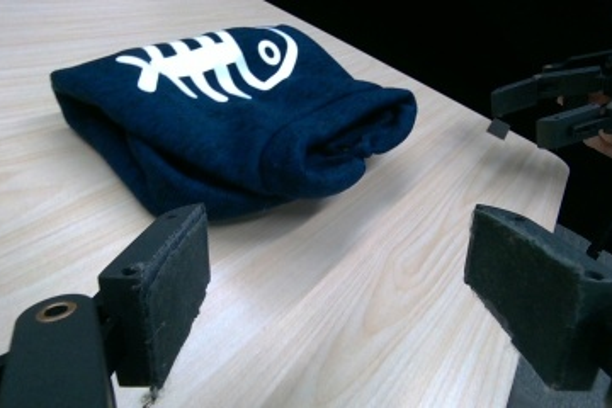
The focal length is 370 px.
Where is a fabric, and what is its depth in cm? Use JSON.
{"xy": [232, 123], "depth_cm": 20.3}
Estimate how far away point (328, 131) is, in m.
0.206
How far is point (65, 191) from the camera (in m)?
0.193
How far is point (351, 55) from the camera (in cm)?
47.2
